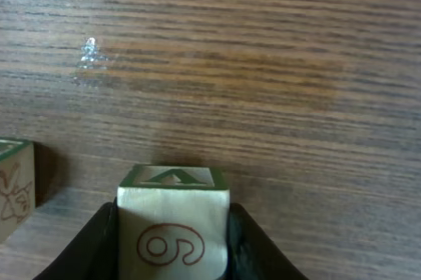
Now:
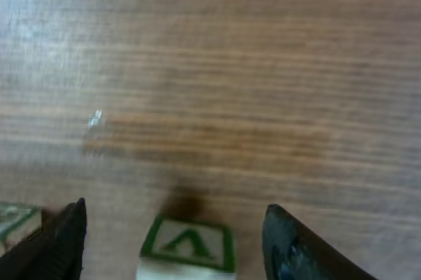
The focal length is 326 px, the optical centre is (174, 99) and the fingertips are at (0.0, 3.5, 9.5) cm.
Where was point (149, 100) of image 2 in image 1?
[148, 24]
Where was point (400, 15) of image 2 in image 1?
out of view
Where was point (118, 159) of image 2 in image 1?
[114, 90]
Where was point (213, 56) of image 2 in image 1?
out of view
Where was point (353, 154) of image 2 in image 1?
[367, 86]
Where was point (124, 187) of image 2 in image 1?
[120, 120]
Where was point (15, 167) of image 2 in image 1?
[3, 98]
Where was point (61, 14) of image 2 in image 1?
out of view
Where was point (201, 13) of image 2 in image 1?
out of view
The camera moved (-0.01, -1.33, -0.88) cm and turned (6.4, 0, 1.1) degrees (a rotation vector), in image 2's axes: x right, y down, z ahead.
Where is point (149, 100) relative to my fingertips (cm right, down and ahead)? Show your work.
Match in image 1: (148, 24)
Lens distortion: small
Corrected for the turn = (148, 24) rotated by (-6.4, 0, -1.1) degrees = (147, 62)
Disparity in y = 62 - 100 = -38 px
Pixels from centre = 62 - 99 = -37 px
Depth = (focal length · move down - pixels from centre · move ahead) / disparity = (326 · (-1.33) - (-37) · (-0.88)) / (-38) = (-433.58 - 32.56) / (-38) = -466.14 / (-38) = 12.3 cm
Right of the camera = (x - centre x) · depth / focal length = (149 - 174) · 12.3 / 326 = -0.9 cm
Down from the camera = (y - centre y) · depth / focal length = (100 - 99) · 12.3 / 326 = 0.0 cm
From the fingertips = (right, down, depth) - fingertips = (-0.9, 0.0, 12.3) - (0.0, 3.5, 9.5) = (-0.9, -3.5, 2.8) cm
Would the fingertips close on that exact spot? no
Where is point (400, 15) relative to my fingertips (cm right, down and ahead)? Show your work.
Match in image 1: out of view, so can't triangulate
Depth by eye ≈ 11.1 cm
Right of the camera = (x - centre x) · depth / focal length = (400 - 174) · 11.1 / 326 = 7.7 cm
Down from the camera = (y - centre y) · depth / focal length = (15 - 99) · 11.1 / 326 = -2.9 cm
From the fingertips = (right, down, depth) - fingertips = (7.7, -2.9, 11.1) - (0.0, 3.5, 9.5) = (7.7, -6.4, 1.6) cm
Would the fingertips close on that exact spot? no
